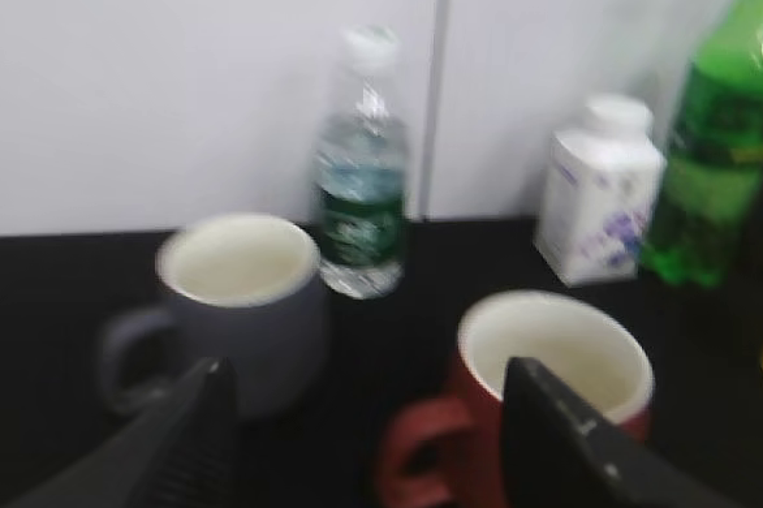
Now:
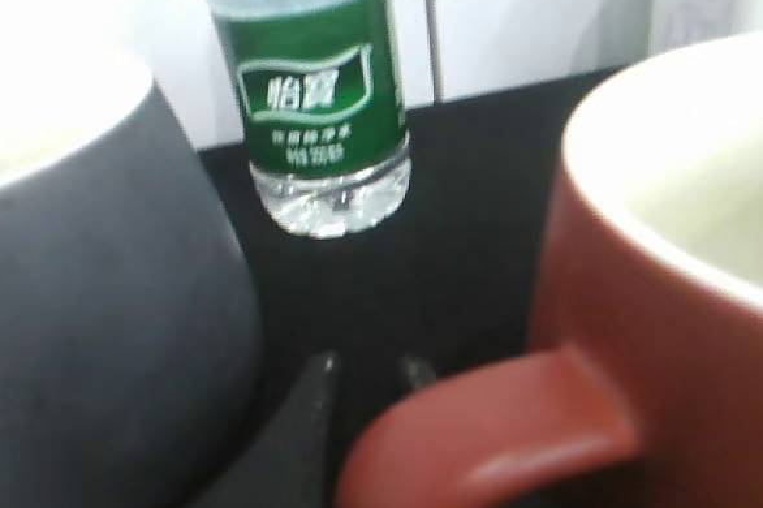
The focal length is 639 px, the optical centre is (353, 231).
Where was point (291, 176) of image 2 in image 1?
[342, 265]
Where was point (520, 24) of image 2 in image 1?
[475, 182]
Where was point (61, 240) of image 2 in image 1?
[287, 312]
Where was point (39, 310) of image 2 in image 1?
[276, 334]
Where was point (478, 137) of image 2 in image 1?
[441, 248]
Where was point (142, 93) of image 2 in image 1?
[311, 255]
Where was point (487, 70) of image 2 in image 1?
[453, 204]
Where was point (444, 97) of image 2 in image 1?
[426, 214]
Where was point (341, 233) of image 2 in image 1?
[362, 297]
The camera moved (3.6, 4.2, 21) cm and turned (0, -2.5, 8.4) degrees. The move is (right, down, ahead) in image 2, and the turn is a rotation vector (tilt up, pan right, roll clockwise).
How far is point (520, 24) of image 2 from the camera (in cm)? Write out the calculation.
Same point in image 1: (475, 182)
Lens distortion: small
Corrected for the turn = (475, 182) rotated by (0, 2.5, -8.4) degrees = (495, 162)
Parallax in y = 162 - 24 = 138 px
Pixels from centre = 162 - 231 = -69 px
Depth = (focal length * move down - pixels from centre * move ahead) / parallax = (639 * 4.2 - (-69) * 21) / 138 = (2683.8 - (-1449)) / 138 = 4132.8 / 138 = 29.9 cm
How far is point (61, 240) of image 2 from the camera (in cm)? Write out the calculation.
Same point in image 1: (287, 312)
Lens distortion: small
Corrected for the turn = (287, 312) rotated by (0, 2.5, -8.4) degrees = (327, 318)
Parallax in x = 327 - 61 = 266 px
Pixels from centre = 327 - 353 = -26 px
Depth = (focal length * move right - pixels from centre * move ahead) / parallax = (639 * 3.6 - (-26) * 21) / 266 = (2300.4 - (-546)) / 266 = 2846.4 / 266 = 10.7 cm
